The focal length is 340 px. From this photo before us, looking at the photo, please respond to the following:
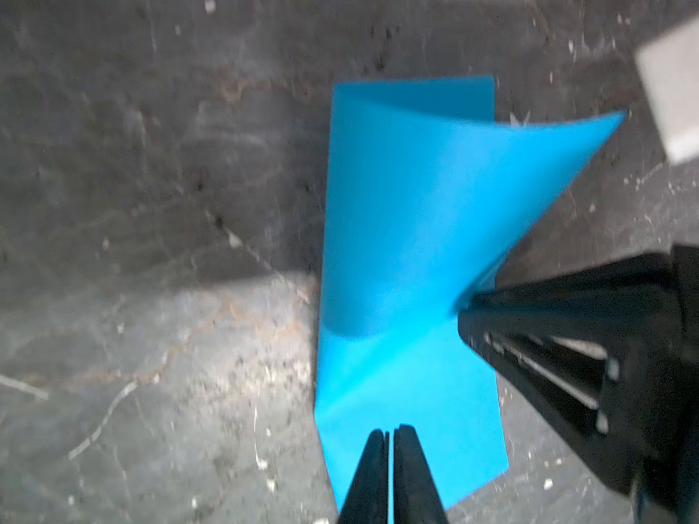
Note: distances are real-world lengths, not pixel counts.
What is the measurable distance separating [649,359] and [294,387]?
0.418ft

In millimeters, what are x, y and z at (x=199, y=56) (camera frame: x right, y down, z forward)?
(-46, -60, 111)

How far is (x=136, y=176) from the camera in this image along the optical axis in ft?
0.38

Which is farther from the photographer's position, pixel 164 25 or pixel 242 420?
pixel 242 420

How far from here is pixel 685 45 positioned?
7.1 centimetres

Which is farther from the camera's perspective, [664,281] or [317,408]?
[317,408]

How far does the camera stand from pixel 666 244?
192 mm

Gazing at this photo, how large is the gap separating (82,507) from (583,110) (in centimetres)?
26.2

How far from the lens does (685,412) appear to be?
85 mm

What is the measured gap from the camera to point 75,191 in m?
0.11

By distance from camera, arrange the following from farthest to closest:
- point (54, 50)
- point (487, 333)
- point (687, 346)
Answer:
point (487, 333), point (54, 50), point (687, 346)

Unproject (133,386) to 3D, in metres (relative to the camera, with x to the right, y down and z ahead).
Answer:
(-0.076, 0.042, 0.133)

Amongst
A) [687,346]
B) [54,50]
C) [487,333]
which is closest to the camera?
[687,346]

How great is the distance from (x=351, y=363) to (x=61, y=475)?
10.7cm

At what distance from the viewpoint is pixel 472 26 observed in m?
0.13

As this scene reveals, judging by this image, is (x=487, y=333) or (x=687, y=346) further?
(x=487, y=333)

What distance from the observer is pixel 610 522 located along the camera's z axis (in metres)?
0.26

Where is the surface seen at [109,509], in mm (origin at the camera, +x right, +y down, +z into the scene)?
(-90, 88, 143)

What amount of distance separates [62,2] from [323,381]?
0.458 feet

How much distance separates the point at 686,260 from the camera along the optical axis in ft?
0.35

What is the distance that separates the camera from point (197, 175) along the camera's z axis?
4.71 inches

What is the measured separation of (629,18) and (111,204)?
0.23 metres

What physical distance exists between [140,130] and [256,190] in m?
0.04
